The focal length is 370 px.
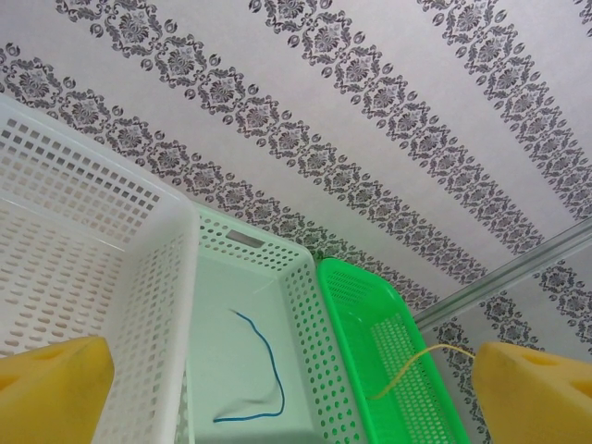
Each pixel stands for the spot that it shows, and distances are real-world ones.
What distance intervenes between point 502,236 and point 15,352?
832 millimetres

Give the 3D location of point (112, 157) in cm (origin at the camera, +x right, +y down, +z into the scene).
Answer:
(-19.7, -7.5, 40.2)

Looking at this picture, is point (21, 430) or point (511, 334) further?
point (511, 334)

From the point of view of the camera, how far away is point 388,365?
70.2 centimetres

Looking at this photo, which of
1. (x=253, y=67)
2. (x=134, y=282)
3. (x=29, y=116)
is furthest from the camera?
(x=253, y=67)

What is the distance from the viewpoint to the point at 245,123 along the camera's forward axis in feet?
1.667

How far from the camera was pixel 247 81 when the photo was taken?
46.8cm

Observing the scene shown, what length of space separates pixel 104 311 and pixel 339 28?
1.396 ft

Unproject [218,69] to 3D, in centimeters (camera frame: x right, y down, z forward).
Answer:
(-8.9, -19.4, 45.2)

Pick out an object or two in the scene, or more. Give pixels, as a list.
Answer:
- blue cable (274, 367)

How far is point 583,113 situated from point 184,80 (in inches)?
23.96

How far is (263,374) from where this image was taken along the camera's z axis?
0.501 m

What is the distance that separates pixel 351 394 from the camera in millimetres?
479

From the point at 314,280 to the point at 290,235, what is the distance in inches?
4.61

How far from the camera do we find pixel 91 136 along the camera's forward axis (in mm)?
490

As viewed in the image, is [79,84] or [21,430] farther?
[79,84]

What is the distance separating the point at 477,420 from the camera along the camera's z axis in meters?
0.776

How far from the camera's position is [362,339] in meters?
0.727
